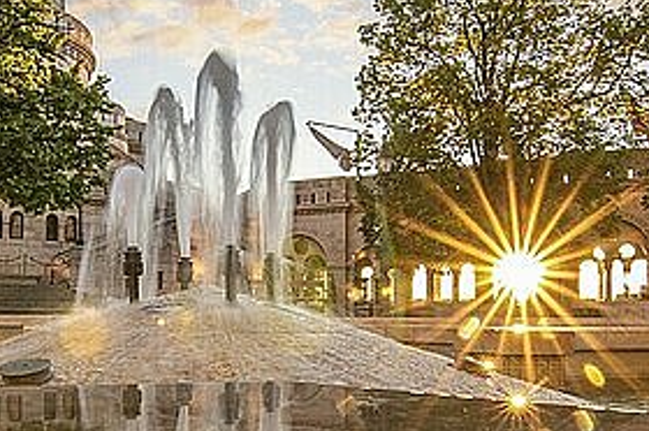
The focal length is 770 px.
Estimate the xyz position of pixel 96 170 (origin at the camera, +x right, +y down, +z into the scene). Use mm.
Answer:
(-5407, -1050, 18203)

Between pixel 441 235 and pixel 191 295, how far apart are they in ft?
41.1

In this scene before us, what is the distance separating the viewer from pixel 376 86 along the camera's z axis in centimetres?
2266

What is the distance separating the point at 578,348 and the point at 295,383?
905 cm

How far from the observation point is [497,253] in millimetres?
22242

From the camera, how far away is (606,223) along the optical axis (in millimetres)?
23226

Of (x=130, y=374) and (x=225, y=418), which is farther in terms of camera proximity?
(x=130, y=374)

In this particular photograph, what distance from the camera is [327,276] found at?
37201 millimetres

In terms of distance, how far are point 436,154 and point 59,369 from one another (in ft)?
54.9

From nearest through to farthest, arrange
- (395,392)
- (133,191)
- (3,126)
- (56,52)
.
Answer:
(395,392)
(3,126)
(56,52)
(133,191)

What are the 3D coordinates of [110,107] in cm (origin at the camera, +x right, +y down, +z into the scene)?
(-508, -251, 1837)

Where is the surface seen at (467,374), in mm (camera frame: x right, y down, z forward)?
(1336, 1503, 7279)

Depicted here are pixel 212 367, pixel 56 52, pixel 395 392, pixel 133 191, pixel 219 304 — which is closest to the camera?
pixel 395 392

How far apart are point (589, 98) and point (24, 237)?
88.7 feet

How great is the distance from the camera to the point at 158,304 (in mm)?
9443

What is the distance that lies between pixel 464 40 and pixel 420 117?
252 cm

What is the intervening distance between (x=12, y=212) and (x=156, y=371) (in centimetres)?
3303

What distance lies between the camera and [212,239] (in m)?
16.2

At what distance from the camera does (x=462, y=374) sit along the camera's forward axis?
721 centimetres

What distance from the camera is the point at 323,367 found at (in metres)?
6.85

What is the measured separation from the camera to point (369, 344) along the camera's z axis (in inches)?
323

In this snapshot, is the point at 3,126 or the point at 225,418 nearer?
the point at 225,418
